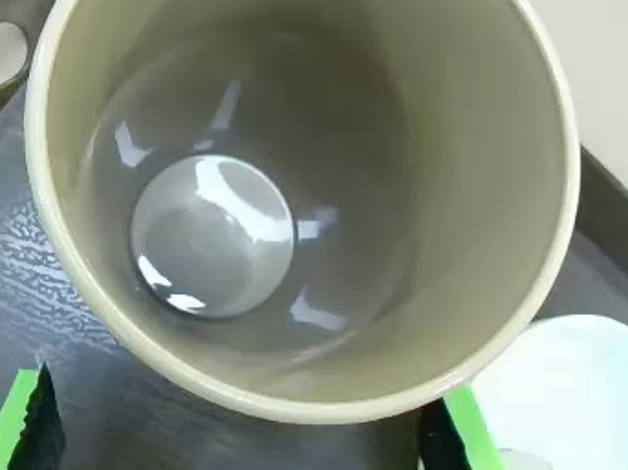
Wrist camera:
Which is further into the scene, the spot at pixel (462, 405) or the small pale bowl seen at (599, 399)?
Looks like the small pale bowl seen at (599, 399).
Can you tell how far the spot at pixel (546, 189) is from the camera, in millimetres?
109 mm.
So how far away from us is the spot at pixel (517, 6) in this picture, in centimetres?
It's roughly 10.7 cm from the lens.
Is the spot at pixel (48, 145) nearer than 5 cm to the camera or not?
no
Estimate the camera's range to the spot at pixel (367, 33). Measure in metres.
It's 0.138 m away.
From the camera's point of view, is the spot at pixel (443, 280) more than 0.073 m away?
yes
